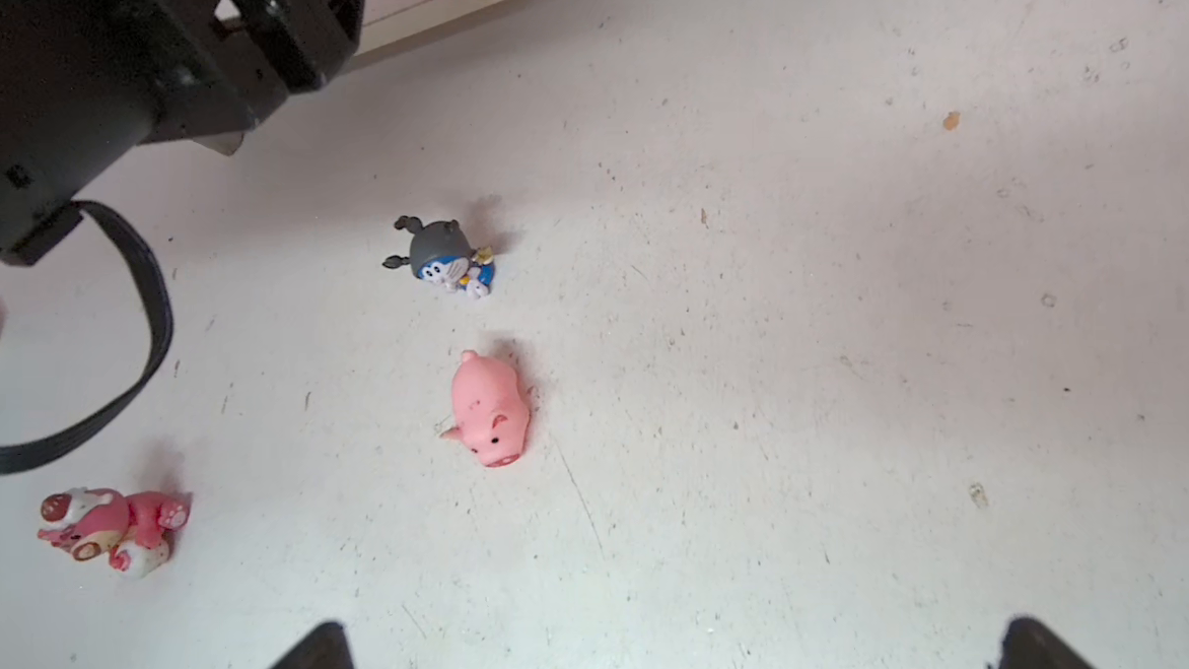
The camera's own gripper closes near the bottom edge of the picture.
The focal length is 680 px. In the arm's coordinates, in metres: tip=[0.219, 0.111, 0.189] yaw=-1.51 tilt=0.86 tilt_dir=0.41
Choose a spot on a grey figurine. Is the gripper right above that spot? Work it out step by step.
Grey figurine: at (457, 265)
Where the gripper would land: (855, 574)
Gap right in the image ≈ -0.176 m
Gap up in the image ≈ 0.126 m
Image right, in the arm's axes = (cos(yaw), sin(yaw)) = (cos(-1.51), sin(-1.51)) = (0.061, -0.998)
Image up, in the arm's axes = (-sin(yaw), cos(yaw)) = (0.998, 0.061)
Move = gap right × image right + gap up × image up = -0.176 × (0.061, -0.998) + 0.126 × (0.998, 0.061) = (0.115, 0.183) m
Goal = tip + move = (0.219, 0.111) + (0.115, 0.183) = (0.334, 0.294) m
Length of the move = √(0.115² + 0.183²) = 0.216 m
Lined up (within 0.02 m)? 0.216 ≥ 0.02, so no
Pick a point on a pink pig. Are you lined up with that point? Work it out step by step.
Pink pig: at (491, 409)
Where the gripper would land: (855, 574)
Gap right in the image ≈ -0.153 m
Gap up in the image ≈ 0.061 m
Image right, in the arm's axes = (cos(yaw), sin(yaw)) = (cos(-1.51), sin(-1.51)) = (0.061, -0.998)
Image up, in the arm's axes = (-sin(yaw), cos(yaw)) = (0.998, 0.061)
Move = gap right × image right + gap up × image up = -0.153 × (0.061, -0.998) + 0.061 × (0.998, 0.061) = (0.052, 0.156) m
Goal = tip + move = (0.219, 0.111) + (0.052, 0.156) = (0.271, 0.267) m
Length of the move = √(0.052² + 0.156²) = 0.164 m
Lined up (within 0.02 m)? 0.164 ≥ 0.02, so no
